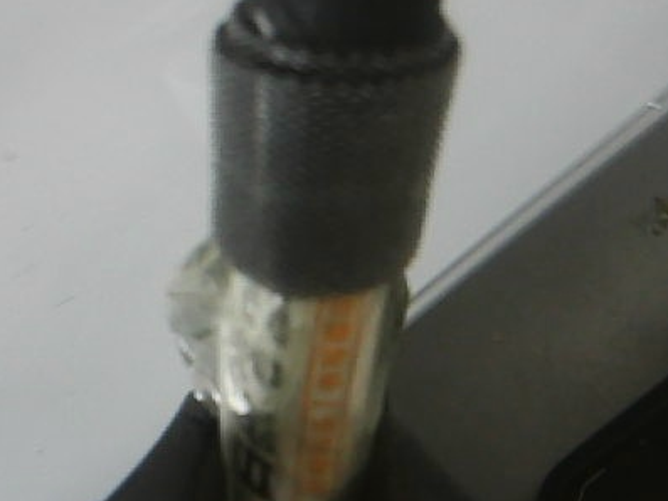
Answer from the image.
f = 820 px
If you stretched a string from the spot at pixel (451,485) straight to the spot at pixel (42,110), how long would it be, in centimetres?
~21.5 cm.

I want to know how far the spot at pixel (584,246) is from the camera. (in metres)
~1.134 m.

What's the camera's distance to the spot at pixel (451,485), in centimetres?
~9.3 cm.

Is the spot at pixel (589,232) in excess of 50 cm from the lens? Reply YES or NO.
YES.

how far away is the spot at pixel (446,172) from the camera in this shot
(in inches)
~15.3 in.

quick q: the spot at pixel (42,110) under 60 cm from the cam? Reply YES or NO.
YES.

